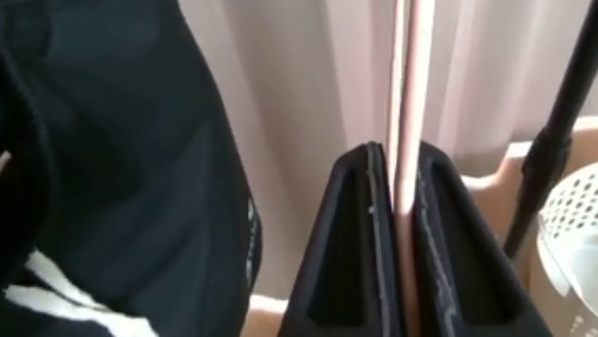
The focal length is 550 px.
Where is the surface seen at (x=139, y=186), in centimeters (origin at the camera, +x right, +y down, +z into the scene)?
(-8.9, 1.0, 31.2)

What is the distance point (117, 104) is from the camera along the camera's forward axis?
28.8 cm

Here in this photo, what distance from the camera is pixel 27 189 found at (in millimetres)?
261

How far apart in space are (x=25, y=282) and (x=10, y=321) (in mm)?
20

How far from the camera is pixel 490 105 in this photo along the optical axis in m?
1.156

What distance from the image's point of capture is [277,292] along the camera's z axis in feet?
4.096

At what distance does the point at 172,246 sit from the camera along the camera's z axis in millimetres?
345

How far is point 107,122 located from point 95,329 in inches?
4.77

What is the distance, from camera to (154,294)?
345 mm

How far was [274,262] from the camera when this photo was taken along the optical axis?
1.248 metres

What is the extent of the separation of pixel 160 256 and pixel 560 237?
3.499 ft

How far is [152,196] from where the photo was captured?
322 mm

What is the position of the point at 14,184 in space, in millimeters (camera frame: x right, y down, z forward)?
(-130, 8, 261)

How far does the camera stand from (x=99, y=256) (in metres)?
0.303

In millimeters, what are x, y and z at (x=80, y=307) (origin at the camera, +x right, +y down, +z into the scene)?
(-119, 76, 305)
